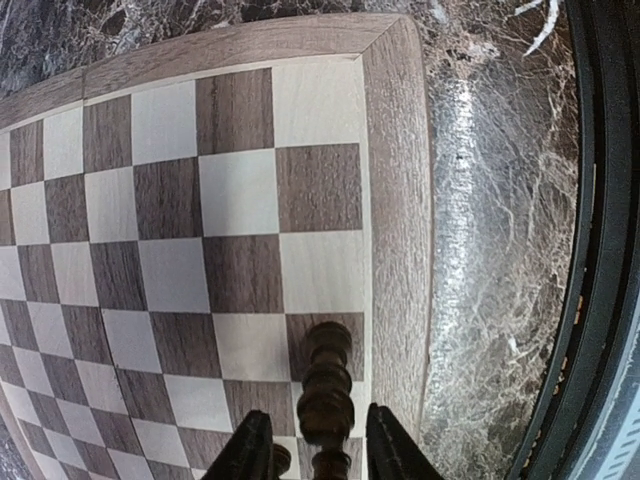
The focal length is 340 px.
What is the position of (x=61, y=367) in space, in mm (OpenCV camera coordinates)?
(-137, 69, 145)

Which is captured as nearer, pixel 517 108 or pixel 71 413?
pixel 517 108

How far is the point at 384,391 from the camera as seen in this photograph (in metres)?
0.129

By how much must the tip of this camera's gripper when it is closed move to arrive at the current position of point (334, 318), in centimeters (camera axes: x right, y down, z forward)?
(0.6, -2.5, 3.4)

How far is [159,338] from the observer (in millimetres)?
135

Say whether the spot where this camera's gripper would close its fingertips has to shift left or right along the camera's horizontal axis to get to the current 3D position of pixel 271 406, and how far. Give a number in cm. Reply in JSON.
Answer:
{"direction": "left", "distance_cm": 2.0}

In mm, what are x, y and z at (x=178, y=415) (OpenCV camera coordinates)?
(-64, 83, 141)

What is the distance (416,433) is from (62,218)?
0.189 meters

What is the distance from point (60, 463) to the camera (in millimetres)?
161

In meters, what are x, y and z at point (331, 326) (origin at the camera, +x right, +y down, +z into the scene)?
(0.007, 0.032, 0.125)

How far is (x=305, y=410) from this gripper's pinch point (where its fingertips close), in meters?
0.010

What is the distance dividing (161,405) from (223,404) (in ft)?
0.111

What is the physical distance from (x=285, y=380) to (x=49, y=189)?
5.51 inches

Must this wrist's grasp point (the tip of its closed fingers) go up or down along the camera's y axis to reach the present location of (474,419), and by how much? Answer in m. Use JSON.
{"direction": "down", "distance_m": 0.042}

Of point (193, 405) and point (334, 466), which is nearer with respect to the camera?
point (334, 466)

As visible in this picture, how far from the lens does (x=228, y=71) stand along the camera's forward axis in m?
0.115

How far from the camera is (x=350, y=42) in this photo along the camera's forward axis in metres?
0.109

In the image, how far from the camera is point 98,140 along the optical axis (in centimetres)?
12.3

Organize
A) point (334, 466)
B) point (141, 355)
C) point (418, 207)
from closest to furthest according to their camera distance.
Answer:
point (334, 466) → point (418, 207) → point (141, 355)

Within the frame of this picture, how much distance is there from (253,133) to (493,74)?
0.358 ft

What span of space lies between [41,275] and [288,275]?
0.425ft

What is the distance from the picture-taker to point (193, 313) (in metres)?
0.131

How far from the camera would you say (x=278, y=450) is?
0.447 feet

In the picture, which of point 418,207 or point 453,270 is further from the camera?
point 453,270

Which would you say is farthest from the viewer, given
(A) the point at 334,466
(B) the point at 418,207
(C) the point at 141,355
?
(C) the point at 141,355

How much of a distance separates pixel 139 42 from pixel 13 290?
15.1 centimetres

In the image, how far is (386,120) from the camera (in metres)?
0.113
